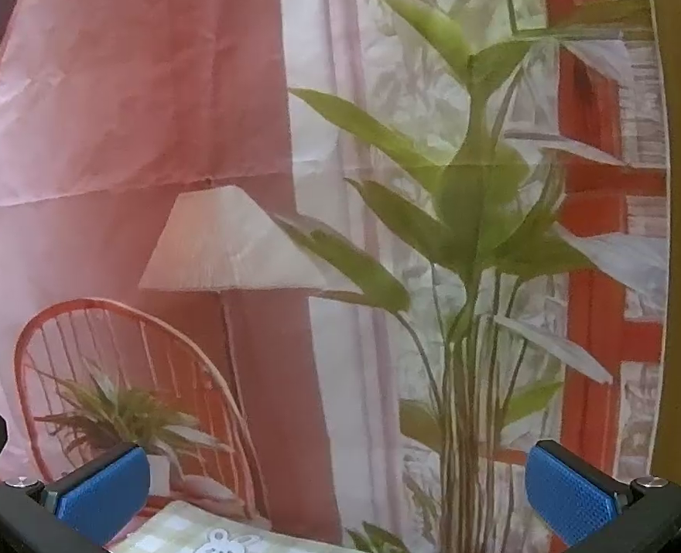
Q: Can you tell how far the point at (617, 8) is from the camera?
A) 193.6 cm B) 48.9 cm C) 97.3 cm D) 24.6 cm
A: B
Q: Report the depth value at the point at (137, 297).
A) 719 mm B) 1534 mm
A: A
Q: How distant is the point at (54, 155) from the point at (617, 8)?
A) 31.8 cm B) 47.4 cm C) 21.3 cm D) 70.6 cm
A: D
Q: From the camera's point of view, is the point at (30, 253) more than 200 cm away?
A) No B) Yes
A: A
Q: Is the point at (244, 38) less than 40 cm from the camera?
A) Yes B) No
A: B
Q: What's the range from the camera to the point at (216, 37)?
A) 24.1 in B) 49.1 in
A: A
